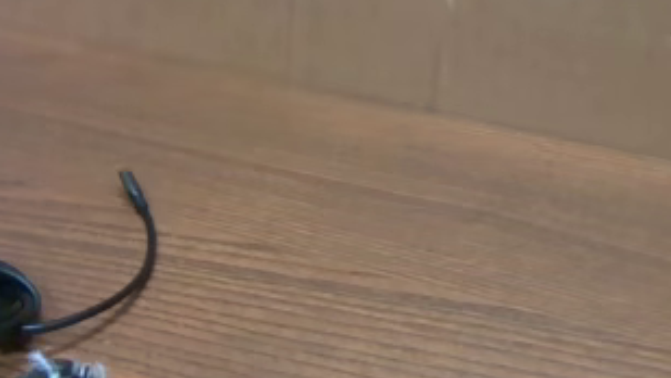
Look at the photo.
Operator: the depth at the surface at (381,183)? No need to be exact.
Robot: about 53 cm
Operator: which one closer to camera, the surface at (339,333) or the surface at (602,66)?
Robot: the surface at (339,333)
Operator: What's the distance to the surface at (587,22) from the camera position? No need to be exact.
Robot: about 56 cm
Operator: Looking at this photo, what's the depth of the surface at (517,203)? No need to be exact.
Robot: about 51 cm
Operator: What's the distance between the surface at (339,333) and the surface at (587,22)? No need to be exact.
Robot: about 34 cm
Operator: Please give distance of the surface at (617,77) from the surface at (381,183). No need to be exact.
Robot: about 23 cm
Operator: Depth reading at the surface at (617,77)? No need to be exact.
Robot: about 57 cm
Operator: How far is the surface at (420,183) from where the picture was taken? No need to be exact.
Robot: about 53 cm
